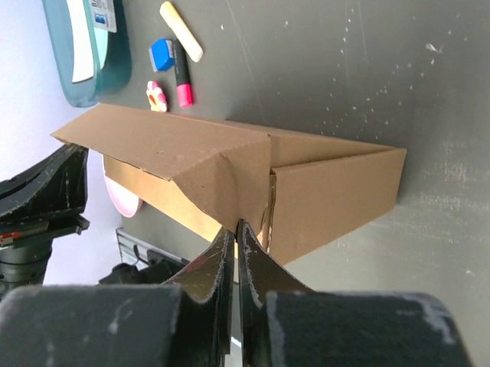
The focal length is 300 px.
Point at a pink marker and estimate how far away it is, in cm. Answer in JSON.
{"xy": [182, 78], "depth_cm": 48.3}
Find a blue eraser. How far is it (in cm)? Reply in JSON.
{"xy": [161, 50], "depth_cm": 49.9}
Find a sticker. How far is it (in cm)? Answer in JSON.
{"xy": [99, 11], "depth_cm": 55.3}
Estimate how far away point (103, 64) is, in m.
0.567
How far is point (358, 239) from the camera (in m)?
0.334
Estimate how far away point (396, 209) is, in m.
0.298
